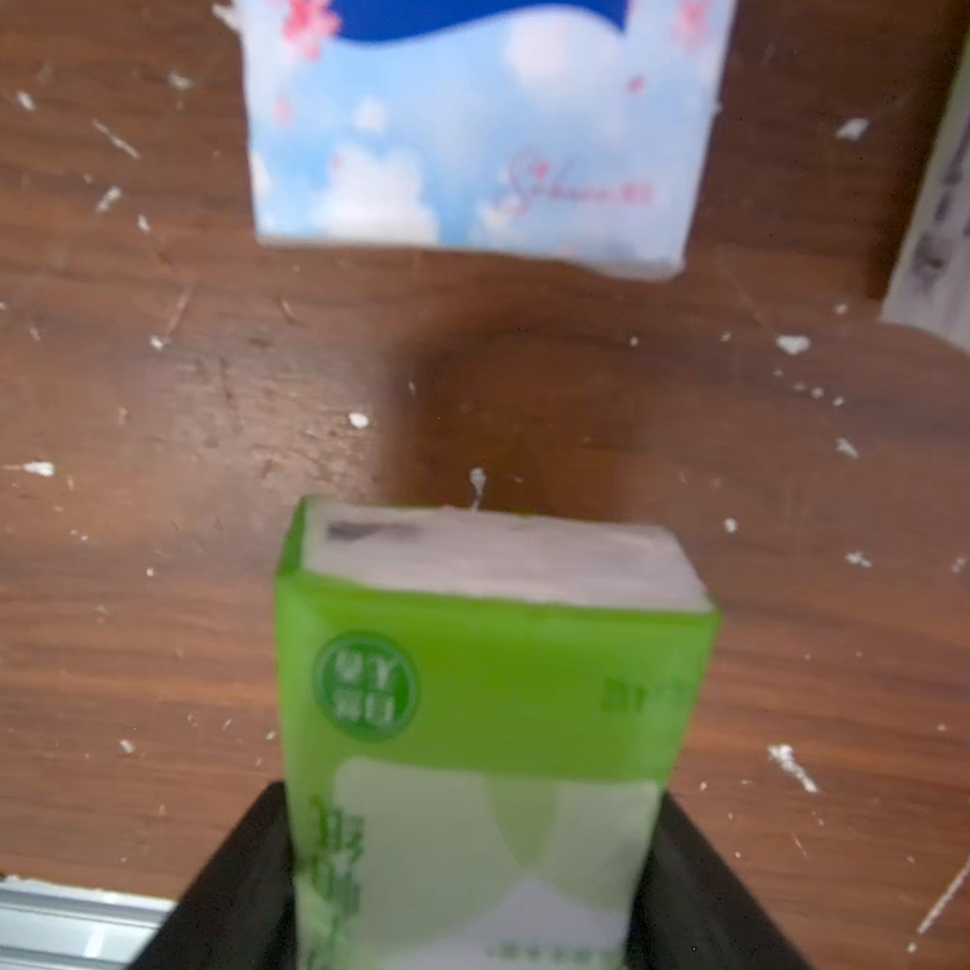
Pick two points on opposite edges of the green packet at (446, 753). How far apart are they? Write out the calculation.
Physical size ≈ 4.6 cm
Edges: (284, 753), (678, 753)
Size in pixels = 678 - 284 = 394 px
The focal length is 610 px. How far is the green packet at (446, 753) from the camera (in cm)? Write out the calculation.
Distance from the camera = focal length · physical size / size in pixels = 610 · 4.6 / 394 = 7.1 cm
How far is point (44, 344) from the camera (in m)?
0.115
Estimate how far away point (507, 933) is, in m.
0.078
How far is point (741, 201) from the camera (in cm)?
9.5
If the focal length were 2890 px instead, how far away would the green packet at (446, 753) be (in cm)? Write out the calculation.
Distance from the camera = focal length · physical size / size in pixels = 2890 · 4.6 / 394 = 33.7 cm
